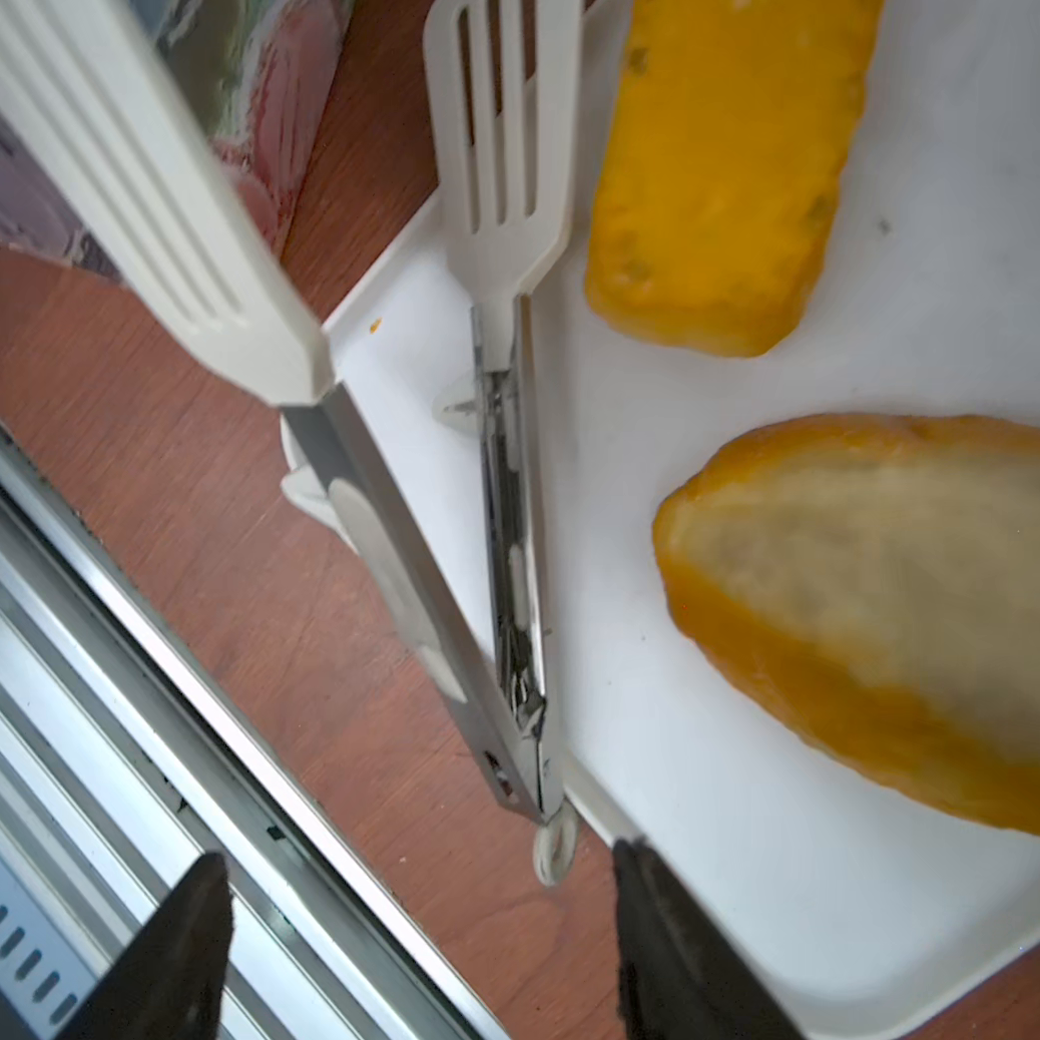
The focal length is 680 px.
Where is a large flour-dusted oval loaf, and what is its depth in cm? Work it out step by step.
Pixel: (958, 624)
Edges: (934, 809), (1012, 423)
Span in the image = √((1012 - 934)² + (809 - 423)²) = 394 px
True span ≈ 8.7 cm
Depth = focal length × true span / span in the image = 680 × 8.7 / 394 = 15.0 cm
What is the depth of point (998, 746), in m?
0.144
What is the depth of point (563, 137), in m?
0.186
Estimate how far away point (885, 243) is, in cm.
19.1
